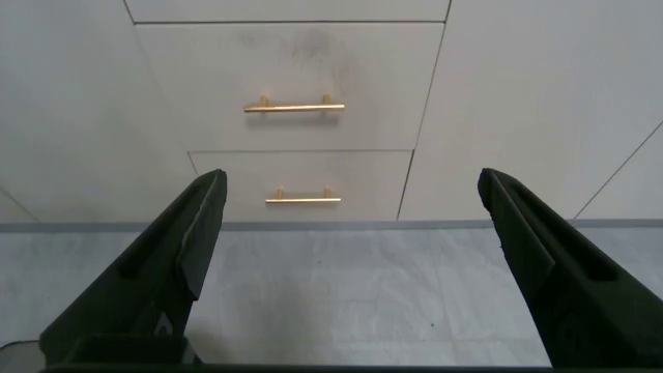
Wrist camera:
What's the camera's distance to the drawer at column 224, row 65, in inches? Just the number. 19.2
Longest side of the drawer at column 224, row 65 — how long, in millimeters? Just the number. 410
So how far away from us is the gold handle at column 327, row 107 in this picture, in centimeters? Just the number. 52.9
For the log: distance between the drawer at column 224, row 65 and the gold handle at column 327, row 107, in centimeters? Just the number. 16.2
